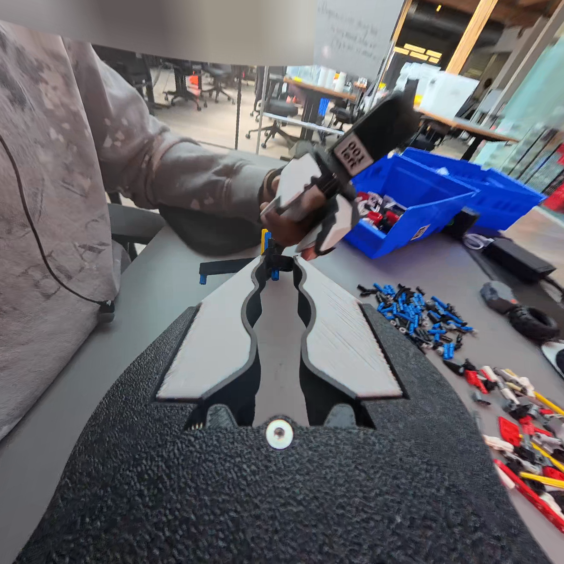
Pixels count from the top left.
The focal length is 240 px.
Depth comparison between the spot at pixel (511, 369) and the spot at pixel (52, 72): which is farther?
The spot at pixel (511, 369), I'd say.
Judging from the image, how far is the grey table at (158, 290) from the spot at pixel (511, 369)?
My estimate is 43.5 cm.
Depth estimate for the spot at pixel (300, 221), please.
The spot at pixel (300, 221) sits about 27.0 cm away.
